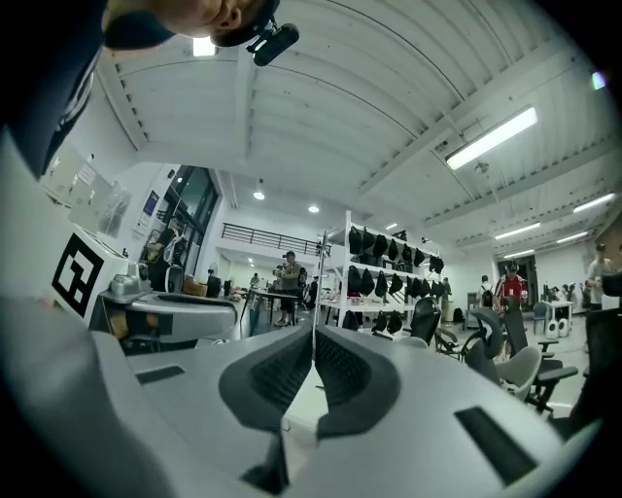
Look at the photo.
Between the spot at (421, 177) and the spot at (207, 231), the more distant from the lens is the spot at (207, 231).
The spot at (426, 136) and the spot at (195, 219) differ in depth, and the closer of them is the spot at (426, 136).
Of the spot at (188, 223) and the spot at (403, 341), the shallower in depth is the spot at (403, 341).
